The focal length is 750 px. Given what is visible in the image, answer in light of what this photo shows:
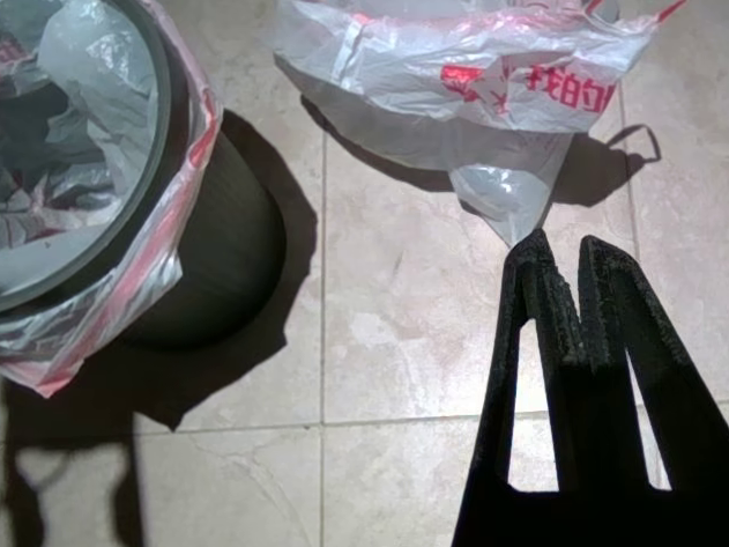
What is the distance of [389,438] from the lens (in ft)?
2.295

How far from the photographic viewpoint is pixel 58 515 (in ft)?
2.477

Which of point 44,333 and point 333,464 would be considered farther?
point 333,464

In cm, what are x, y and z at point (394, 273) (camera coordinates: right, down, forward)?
(3.2, 0.0, 73.9)

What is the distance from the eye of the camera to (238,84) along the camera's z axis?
0.828 metres

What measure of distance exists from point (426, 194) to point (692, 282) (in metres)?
0.276

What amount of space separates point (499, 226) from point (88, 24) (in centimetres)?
36.5

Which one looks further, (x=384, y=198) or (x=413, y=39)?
(x=384, y=198)

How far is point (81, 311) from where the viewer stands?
516 mm

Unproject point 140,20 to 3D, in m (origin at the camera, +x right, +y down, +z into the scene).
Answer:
(-0.144, -0.168, 0.535)

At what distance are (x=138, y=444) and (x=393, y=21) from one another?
0.465 metres

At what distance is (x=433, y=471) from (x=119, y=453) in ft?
0.982

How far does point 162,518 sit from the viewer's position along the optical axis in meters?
0.731

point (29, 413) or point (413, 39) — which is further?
point (29, 413)

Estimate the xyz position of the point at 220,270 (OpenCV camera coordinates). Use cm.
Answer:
(-11.7, -0.3, 66.1)

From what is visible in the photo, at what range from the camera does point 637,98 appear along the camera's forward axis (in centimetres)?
72.0

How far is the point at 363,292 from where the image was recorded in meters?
0.742

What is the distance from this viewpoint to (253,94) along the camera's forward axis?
0.826 m

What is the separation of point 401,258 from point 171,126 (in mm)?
291

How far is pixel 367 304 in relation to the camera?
0.738m

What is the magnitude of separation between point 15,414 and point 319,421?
29.6 cm
